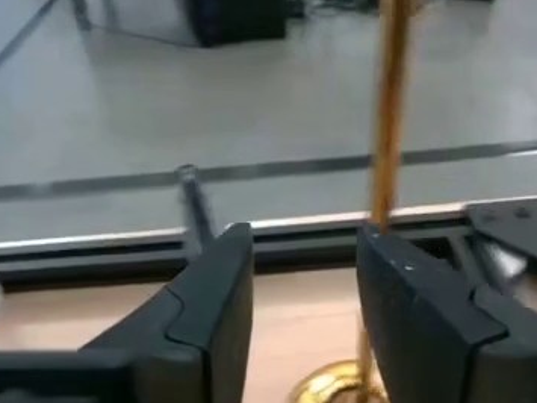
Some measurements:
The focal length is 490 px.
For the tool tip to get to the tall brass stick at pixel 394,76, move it 15mm to the right, 38mm up and 6mm forward.
